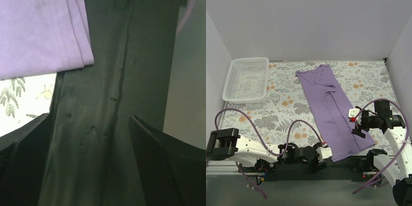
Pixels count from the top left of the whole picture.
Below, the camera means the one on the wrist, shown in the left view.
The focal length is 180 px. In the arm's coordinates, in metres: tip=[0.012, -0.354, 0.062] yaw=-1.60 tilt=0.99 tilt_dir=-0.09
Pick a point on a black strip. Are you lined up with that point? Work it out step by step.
Black strip: at (121, 81)
Spot straight below the gripper: (85, 118)
Offset right in the picture ≈ 0.039 m
Offset up in the picture ≈ 0.040 m
Picture right, in the arm's axes = (cos(yaw), sin(yaw)) = (cos(-1.60), sin(-1.60)) = (-0.029, -1.000)
Picture up, in the arm's axes = (-sin(yaw), cos(yaw)) = (1.000, -0.029)
Move = offset right × picture right + offset up × picture up = 0.039 × (-0.029, -1.000) + 0.040 × (1.000, -0.029) = (0.039, -0.040) m
Target = tip + move = (0.012, -0.354) + (0.039, -0.040) = (0.051, -0.394) m
Length of the move = √(0.039² + (-0.040)²) = 0.056 m
Lined up (within 0.02 m)? 0.056 ≥ 0.02, so no
